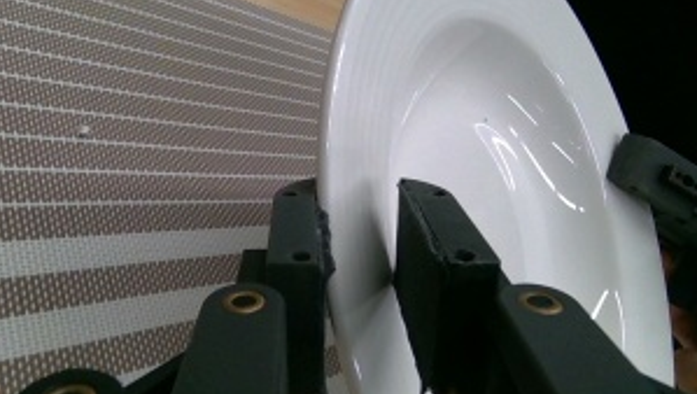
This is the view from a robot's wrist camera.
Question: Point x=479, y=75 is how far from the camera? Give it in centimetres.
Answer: Approximately 19cm.

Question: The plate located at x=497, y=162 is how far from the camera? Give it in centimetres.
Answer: Approximately 21cm.

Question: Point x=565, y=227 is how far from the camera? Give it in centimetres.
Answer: Approximately 22cm.

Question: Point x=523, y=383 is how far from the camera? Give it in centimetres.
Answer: Approximately 6cm.

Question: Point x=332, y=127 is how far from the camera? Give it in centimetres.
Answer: Approximately 10cm.

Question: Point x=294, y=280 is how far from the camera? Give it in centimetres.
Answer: Approximately 8cm.

